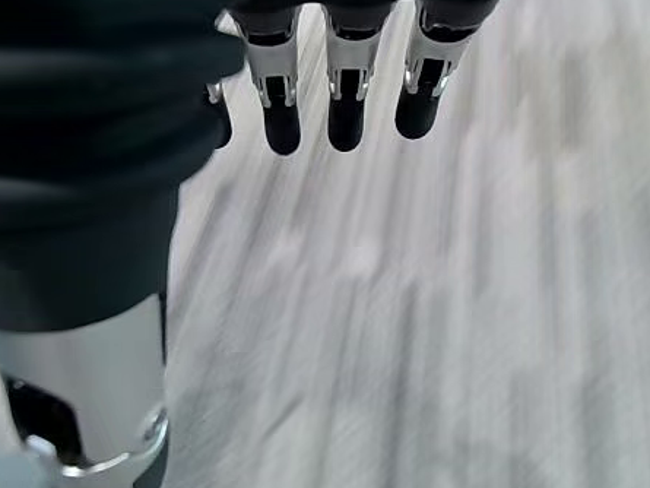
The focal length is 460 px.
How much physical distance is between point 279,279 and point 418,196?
25.2cm

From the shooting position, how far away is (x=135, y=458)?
79 millimetres

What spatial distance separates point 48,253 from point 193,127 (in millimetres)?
26

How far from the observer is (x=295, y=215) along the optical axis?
735mm

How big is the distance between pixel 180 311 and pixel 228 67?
0.649 m

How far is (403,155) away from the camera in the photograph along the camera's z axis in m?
0.766

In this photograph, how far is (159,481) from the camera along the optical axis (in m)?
0.094

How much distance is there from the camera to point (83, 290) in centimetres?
5.9

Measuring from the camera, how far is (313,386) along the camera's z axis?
0.593m

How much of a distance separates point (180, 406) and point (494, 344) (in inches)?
16.30

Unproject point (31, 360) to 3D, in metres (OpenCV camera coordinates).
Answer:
(-0.041, 0.016, 0.063)

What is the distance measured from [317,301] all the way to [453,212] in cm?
24.6

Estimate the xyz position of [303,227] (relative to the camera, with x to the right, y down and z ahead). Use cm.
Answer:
(-3.5, -2.6, 72.2)

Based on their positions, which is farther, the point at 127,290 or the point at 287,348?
the point at 287,348

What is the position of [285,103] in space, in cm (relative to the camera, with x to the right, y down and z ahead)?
(-1.4, -5.2, 16.8)

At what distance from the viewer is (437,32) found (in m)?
0.131

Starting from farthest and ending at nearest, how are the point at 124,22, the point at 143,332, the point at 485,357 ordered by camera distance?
the point at 485,357, the point at 143,332, the point at 124,22

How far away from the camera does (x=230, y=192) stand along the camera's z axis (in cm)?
77.4

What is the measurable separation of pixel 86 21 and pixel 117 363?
46 millimetres

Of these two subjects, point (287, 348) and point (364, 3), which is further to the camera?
point (287, 348)

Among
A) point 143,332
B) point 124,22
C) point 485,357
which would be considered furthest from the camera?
point 485,357

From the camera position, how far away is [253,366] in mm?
617

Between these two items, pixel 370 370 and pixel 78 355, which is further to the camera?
pixel 370 370
